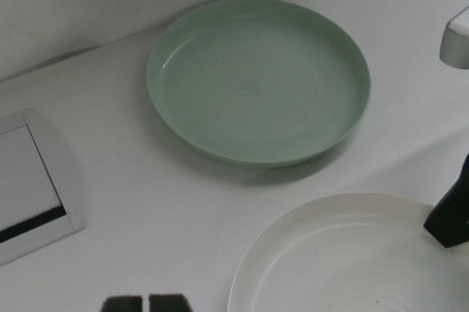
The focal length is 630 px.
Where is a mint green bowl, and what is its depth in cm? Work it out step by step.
Location: (260, 74)
Edge pixels: (147, 82), (369, 82)
Size in the image = 369 - 147 = 222 px
Actual size: about 18.8 cm
Distance = focal length * actual size / size in the image = 630 * 18.8 / 222 = 53.4 cm
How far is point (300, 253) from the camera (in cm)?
45.0
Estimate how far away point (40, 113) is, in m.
0.550
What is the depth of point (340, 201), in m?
0.463
